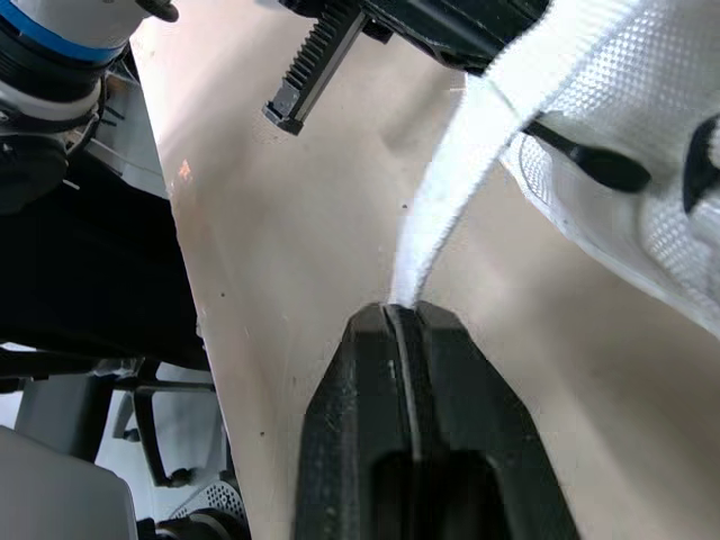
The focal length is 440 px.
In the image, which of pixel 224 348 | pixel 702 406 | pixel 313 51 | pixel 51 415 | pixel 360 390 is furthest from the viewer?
pixel 51 415

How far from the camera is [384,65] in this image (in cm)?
18.0

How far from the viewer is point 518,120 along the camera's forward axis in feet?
0.212

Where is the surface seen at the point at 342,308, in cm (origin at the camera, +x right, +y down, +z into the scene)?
(-0.7, 1.3, 15.7)

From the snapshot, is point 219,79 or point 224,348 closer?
point 224,348

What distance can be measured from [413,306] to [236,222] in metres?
0.145

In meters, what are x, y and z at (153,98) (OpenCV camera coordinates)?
(-0.156, -0.130, 0.327)

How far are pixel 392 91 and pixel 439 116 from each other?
2.9 cm

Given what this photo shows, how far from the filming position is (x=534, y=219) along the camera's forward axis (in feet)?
0.403

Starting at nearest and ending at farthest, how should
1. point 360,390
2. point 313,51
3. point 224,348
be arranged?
point 360,390 < point 313,51 < point 224,348

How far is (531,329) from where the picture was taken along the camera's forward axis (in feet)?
0.379

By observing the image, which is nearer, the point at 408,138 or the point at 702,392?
the point at 702,392

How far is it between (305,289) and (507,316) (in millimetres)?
80

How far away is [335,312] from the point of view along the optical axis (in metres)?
0.158

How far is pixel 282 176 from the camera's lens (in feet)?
0.659

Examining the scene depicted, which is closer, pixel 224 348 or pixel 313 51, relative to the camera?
pixel 313 51

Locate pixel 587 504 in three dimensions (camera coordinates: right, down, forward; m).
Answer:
(0.051, 0.052, 0.097)

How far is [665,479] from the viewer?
0.295ft

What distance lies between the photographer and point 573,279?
4.40 inches

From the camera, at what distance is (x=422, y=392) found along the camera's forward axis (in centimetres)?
6.3

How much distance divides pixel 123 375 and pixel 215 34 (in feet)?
2.932

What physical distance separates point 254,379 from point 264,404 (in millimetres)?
12

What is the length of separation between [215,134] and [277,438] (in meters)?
0.176
